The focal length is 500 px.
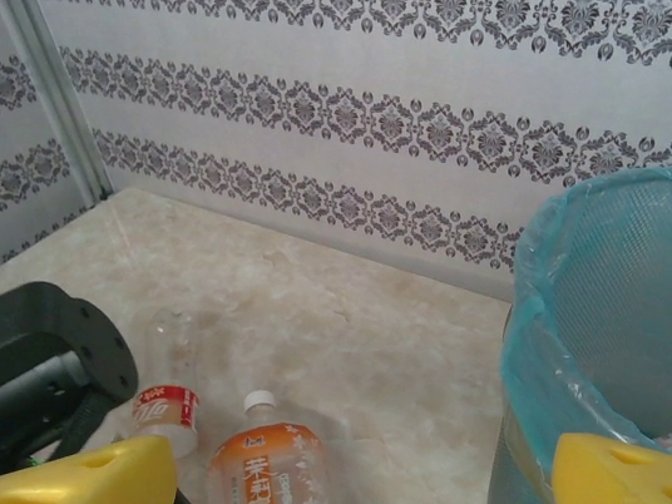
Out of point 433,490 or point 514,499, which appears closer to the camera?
point 514,499

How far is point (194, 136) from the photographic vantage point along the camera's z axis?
2.483 feet

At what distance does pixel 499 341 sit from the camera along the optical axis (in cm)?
57.6

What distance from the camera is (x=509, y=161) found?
1.773 feet

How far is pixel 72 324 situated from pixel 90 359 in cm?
1.8

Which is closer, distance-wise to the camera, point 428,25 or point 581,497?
point 581,497

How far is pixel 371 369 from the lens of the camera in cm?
55.7

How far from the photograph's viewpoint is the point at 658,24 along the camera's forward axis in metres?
0.407

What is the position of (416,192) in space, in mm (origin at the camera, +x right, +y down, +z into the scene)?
(102, -75, 621)

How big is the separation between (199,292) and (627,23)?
1.856ft

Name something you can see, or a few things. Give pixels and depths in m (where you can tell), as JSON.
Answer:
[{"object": "white-capped orange bottle", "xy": [267, 488], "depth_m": 0.376}, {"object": "red band", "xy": [166, 406]}]

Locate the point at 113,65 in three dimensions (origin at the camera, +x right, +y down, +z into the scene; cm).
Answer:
(-32.8, -27.4, 75.2)

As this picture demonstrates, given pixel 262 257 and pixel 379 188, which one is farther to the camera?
pixel 262 257

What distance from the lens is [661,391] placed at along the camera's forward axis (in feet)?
1.300

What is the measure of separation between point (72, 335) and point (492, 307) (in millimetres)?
511

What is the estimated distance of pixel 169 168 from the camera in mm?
829

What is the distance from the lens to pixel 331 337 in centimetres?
59.7

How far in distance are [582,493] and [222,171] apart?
2.444ft
